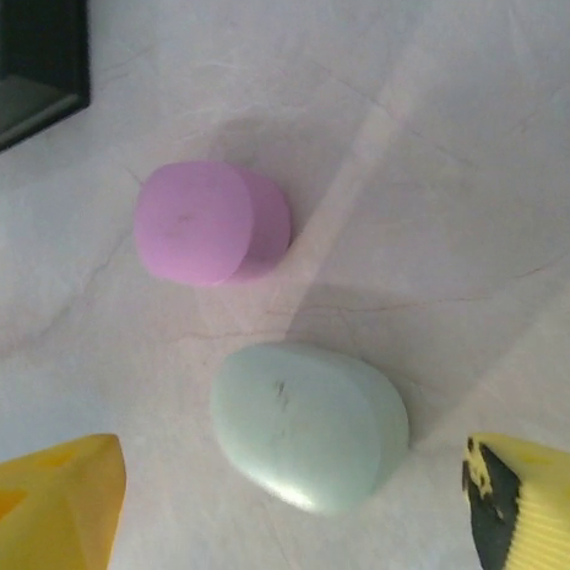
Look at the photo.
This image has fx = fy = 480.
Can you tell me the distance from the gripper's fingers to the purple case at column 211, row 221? Something like 82 millimetres.
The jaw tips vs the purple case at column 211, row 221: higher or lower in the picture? The jaw tips are lower in the picture.
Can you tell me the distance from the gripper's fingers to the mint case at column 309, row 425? Something like 35 millimetres.
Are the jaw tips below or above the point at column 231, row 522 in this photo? In the photo, the jaw tips are above the point at column 231, row 522.
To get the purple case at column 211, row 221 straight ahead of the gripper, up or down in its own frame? It's up.
